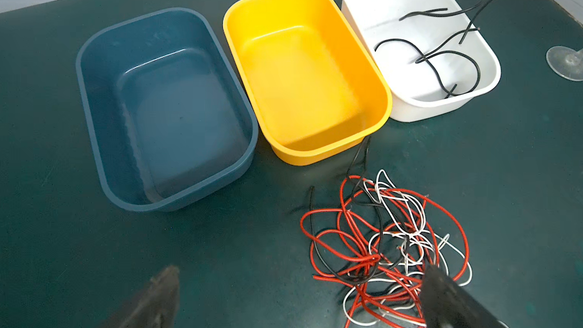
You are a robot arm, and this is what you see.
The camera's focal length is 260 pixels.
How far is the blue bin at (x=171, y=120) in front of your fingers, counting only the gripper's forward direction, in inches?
10.3
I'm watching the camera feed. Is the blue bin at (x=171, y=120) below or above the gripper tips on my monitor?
above
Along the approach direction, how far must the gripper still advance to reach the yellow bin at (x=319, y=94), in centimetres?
30.3
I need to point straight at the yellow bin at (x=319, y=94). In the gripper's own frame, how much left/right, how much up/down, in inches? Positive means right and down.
(1.2, 1.2)
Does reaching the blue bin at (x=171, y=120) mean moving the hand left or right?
left
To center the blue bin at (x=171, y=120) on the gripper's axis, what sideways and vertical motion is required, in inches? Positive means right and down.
(-6.9, 2.0)
